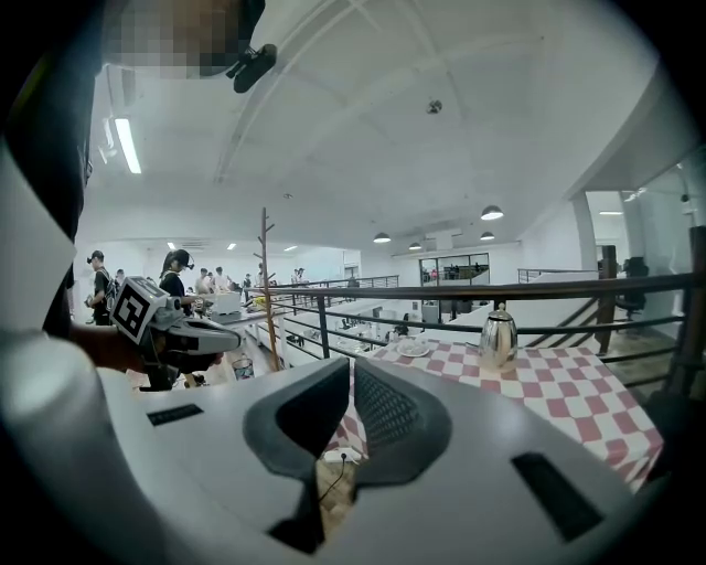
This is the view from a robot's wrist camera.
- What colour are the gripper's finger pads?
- The gripper's finger pads are black.
- What margin of depth does the surface at (220, 199) have over the surface at (217, 315)? Round it. Say it as you would aloud.
- one hundred forty-two centimetres
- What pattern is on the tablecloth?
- a checkered pattern
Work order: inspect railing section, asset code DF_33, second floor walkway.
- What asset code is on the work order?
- The asset code on the work order is DF_33.
- I'm trying to tell which is farther from the camera, the dish at (416, 348) or the surface at (409, 141).
- the surface at (409, 141)
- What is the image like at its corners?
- dark and vignetted
- Order the surface at (271, 328) and the kettle at (499, 339) by distance to the camera: which is closest?
- the kettle at (499, 339)
